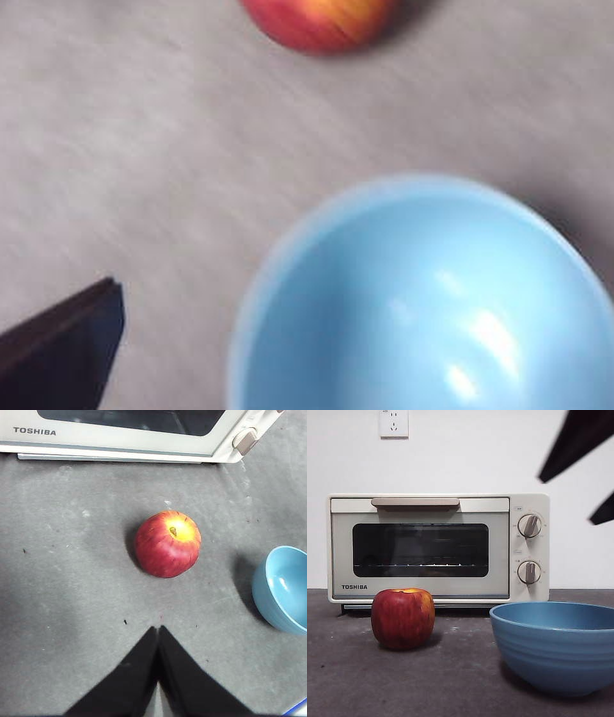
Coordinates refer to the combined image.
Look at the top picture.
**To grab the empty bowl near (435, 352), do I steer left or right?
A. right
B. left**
A

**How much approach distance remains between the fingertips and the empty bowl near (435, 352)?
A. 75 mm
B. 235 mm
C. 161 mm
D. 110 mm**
D

